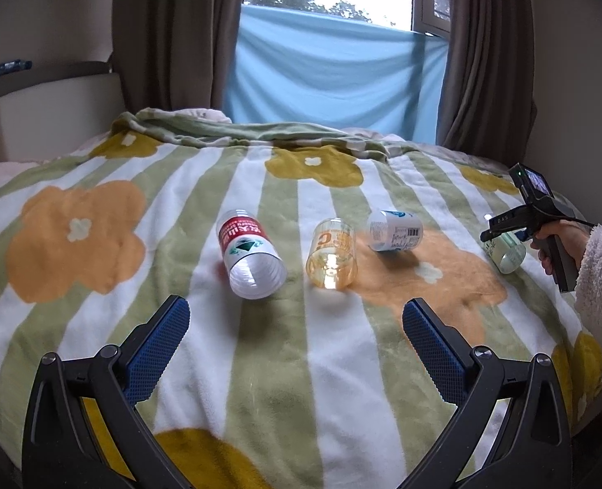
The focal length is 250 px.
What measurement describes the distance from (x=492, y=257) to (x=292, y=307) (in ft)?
1.203

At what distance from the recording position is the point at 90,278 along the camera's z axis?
0.813ft

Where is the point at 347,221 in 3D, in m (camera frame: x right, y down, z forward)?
(0.082, -0.040, 0.441)

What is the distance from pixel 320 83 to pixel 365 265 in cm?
101.8

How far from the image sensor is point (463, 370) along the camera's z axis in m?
0.063

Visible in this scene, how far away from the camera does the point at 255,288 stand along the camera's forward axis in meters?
0.264

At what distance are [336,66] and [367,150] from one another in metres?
0.616

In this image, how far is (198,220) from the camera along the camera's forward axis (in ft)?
1.317

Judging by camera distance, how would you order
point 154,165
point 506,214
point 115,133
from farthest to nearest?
1. point 115,133
2. point 154,165
3. point 506,214

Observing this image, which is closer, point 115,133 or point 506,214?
point 506,214

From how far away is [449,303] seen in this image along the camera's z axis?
292mm

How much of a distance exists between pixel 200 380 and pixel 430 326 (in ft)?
0.626

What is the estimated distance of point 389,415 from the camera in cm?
17.6

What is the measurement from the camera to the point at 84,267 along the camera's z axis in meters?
0.254

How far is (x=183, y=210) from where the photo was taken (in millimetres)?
412

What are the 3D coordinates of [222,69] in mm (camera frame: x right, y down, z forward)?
(-328, -720, 833)

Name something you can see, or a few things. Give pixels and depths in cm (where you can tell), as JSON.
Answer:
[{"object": "blue sheet", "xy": [330, 73], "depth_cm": 98.1}, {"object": "white blue-label cup", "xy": [396, 230], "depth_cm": 34.5}, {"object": "flowered blanket", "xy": [297, 386], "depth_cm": 19.3}, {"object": "orange-label cup", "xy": [332, 252], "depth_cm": 29.3}, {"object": "headboard", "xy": [50, 110]}, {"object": "red-label cup", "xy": [250, 254], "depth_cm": 25.0}]

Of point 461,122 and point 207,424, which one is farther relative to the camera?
point 461,122
